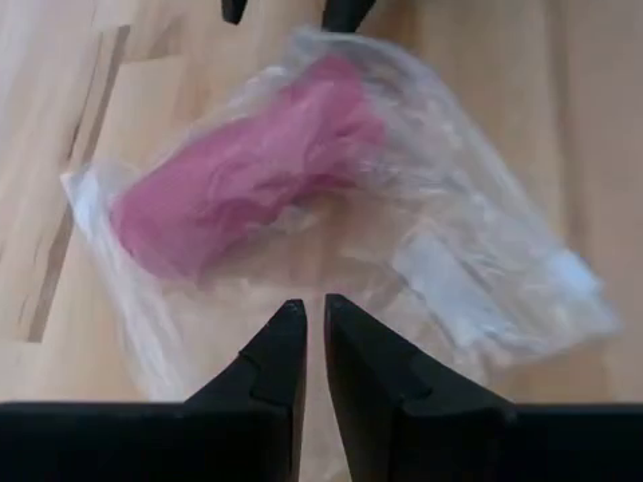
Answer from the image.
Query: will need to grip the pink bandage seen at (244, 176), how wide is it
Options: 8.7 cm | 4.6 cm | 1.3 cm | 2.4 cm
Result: 4.6 cm
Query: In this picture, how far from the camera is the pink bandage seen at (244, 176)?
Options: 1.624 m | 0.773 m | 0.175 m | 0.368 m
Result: 0.175 m
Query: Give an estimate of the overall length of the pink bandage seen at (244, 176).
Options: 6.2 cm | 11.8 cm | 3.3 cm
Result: 11.8 cm
